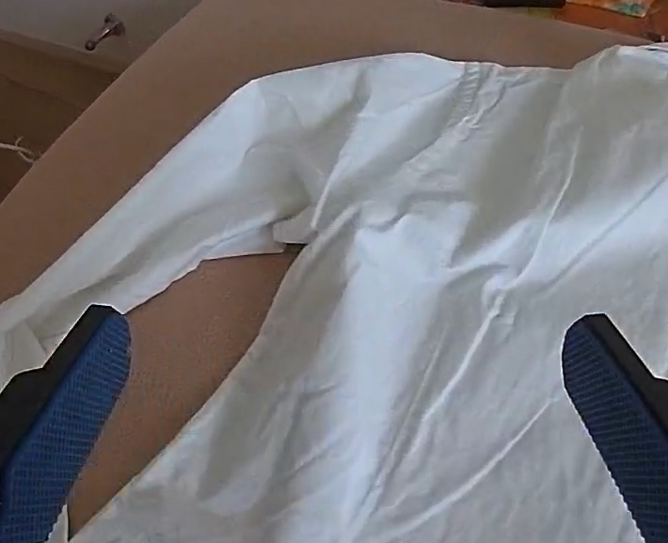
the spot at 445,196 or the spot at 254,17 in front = The spot at 445,196.
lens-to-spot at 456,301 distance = 28.4 centimetres.
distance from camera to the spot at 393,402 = 26.6 centimetres.
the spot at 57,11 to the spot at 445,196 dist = 109.9 centimetres.
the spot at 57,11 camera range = 104.5 centimetres.
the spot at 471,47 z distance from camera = 40.2 centimetres.
